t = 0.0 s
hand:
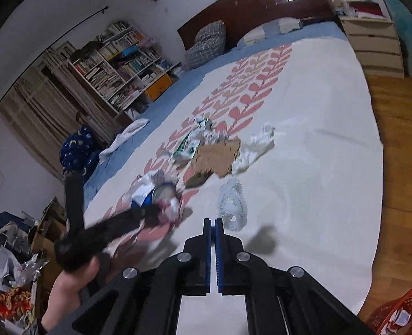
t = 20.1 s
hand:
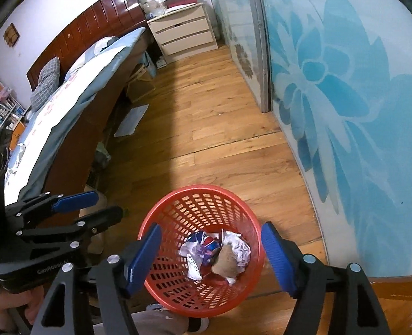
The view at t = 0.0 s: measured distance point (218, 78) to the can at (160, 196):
75.5 centimeters.
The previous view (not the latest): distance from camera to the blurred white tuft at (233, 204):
12.8 centimeters.
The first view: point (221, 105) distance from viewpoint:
52.2 centimeters.
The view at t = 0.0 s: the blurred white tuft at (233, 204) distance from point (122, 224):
13.5 centimeters.
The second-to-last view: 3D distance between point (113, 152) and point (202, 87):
84.2 centimeters.
